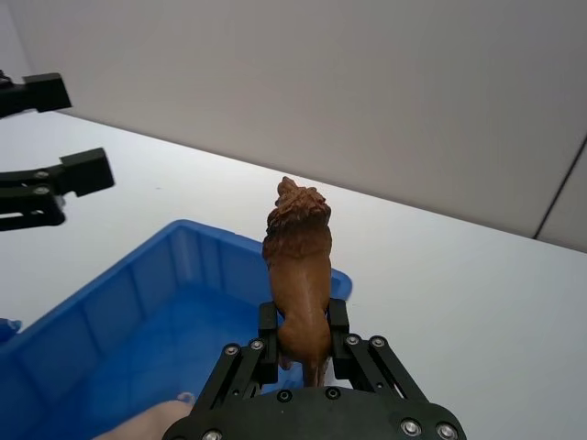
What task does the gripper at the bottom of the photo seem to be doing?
Picking up or placing a toy animal
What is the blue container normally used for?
Holding or storing things
I need to know which of point 301,255 and point 239,409 is farther from the camera. Use a full sentence.
Out of point 301,255 and point 239,409, the one further from the camera is point 301,255.
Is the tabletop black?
No, it's white
At what distance from the camera does the shaggy mane at 300,209 appear? Use a full sentence.
The distance from the camera to the shaggy mane at 300,209 is 17 cm.
